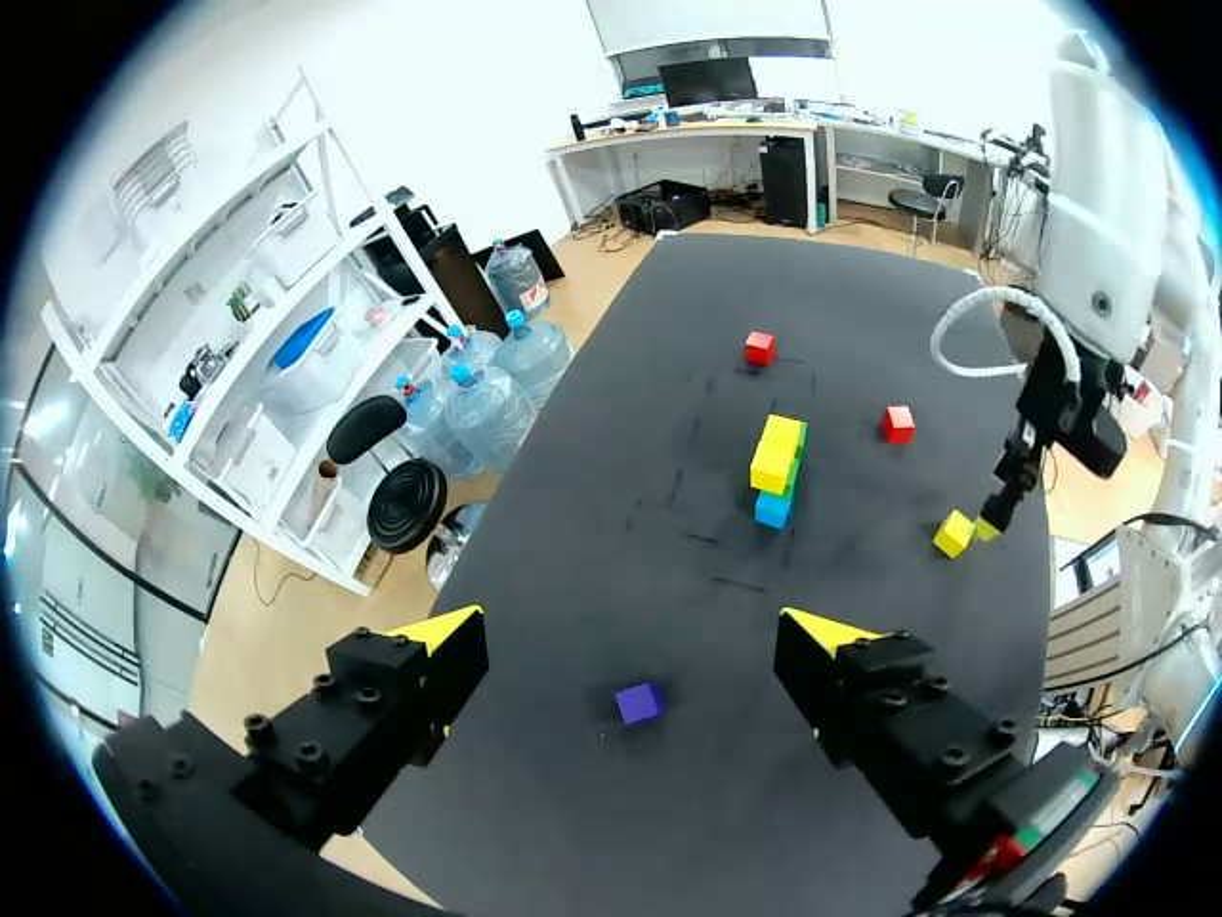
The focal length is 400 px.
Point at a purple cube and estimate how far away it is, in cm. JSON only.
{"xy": [638, 702], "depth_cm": 29.1}
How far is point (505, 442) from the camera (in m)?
1.268
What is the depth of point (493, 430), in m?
1.220
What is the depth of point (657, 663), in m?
0.333
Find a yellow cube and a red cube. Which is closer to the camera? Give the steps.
Yellow cube: at (774, 459), depth ~ 31.8 cm
Red cube: at (760, 344), depth ~ 47.5 cm
Comparison: 31.8 < 47.5
Answer: yellow cube
